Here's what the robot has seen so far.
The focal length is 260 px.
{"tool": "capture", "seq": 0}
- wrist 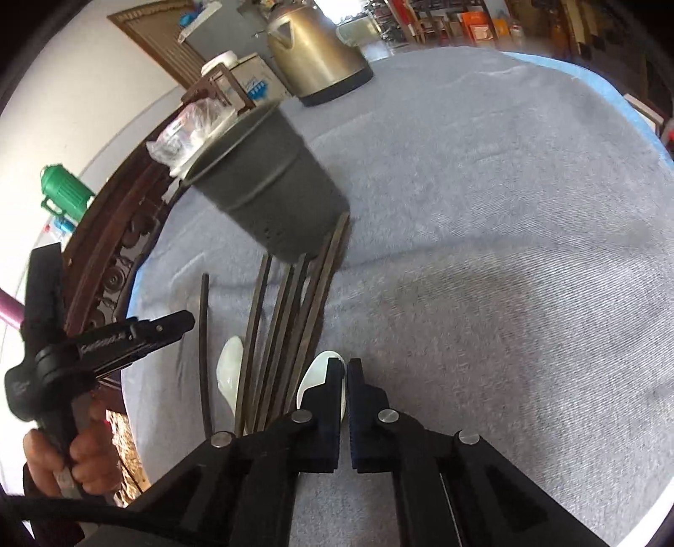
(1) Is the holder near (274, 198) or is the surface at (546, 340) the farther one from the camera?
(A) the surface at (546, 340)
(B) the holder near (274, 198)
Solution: B
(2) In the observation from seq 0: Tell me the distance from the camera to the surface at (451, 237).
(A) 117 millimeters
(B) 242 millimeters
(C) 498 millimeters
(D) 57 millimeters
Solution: A
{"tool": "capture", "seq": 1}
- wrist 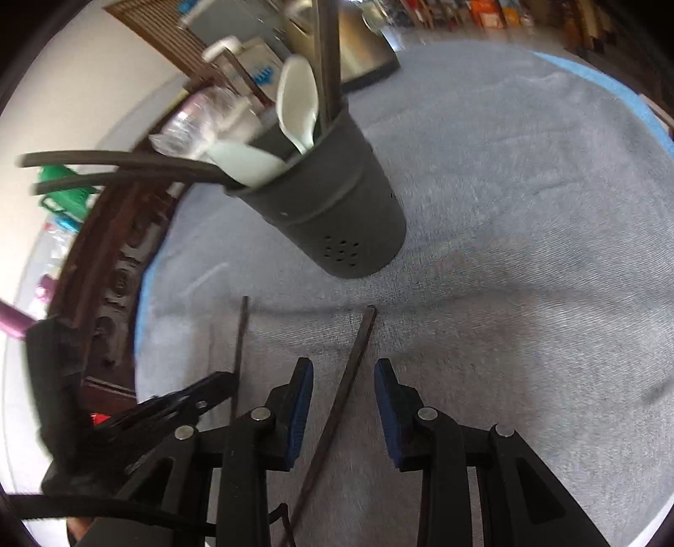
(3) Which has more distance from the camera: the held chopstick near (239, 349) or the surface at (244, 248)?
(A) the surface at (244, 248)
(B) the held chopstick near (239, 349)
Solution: A
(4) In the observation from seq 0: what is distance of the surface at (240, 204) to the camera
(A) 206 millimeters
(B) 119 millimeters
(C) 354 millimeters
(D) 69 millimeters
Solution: B
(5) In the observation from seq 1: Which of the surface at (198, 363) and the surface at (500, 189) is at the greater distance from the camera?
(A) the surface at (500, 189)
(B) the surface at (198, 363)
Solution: B
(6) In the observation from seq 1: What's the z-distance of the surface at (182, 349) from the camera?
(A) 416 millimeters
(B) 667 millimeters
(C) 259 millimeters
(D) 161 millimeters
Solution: C
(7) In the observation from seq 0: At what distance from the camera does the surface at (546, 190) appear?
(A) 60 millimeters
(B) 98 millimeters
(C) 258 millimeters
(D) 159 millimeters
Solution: B
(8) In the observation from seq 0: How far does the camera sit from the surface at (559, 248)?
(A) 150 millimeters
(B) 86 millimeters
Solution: B
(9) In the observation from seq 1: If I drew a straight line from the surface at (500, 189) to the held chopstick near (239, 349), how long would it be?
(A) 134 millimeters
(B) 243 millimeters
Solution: B
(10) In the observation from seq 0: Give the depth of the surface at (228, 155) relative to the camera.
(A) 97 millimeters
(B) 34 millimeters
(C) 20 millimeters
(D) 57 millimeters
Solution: A
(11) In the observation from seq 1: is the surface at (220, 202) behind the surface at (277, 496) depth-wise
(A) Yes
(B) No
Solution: A
